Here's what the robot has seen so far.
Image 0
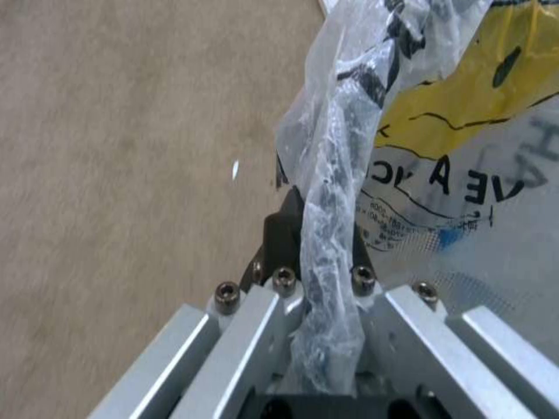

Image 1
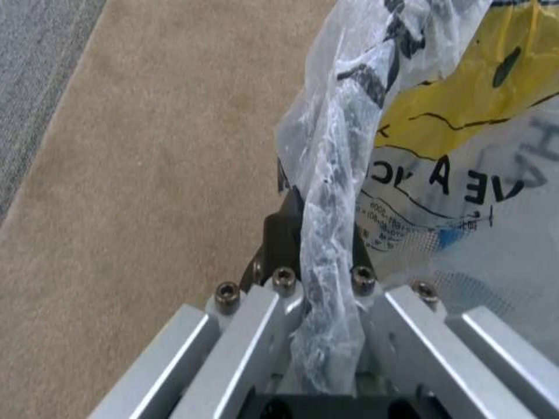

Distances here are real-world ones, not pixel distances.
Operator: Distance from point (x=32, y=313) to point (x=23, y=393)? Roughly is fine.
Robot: 0.07m.
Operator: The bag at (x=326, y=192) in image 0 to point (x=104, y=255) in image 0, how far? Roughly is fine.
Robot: 0.41m.
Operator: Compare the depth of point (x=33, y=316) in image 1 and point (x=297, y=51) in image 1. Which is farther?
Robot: Point (x=297, y=51) in image 1.
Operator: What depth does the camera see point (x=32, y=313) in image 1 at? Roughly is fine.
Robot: 0.36m.
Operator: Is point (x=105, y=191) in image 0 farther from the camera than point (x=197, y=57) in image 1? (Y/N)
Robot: N.
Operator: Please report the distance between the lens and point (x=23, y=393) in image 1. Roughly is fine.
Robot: 0.33m.
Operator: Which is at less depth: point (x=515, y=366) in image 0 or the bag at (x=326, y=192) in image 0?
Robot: Point (x=515, y=366) in image 0.
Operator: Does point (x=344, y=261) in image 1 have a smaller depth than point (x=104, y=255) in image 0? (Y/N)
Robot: Y.
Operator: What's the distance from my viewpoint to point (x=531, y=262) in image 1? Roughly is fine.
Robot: 0.18m.
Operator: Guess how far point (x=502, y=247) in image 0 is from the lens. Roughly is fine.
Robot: 0.19m.
